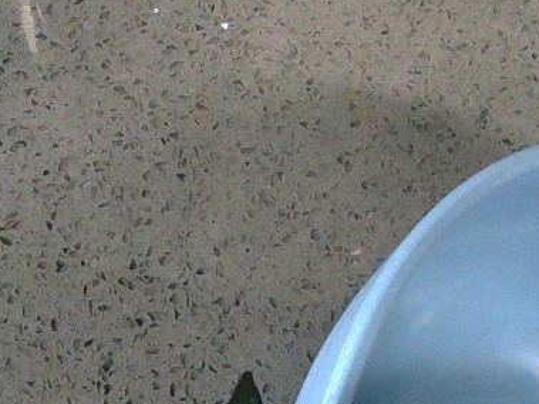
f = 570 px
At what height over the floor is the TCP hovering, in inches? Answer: The drop is 1.5 inches.
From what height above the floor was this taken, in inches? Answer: It's 5.5 inches up.
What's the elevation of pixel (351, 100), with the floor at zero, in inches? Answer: Its height is 0.0 inches.
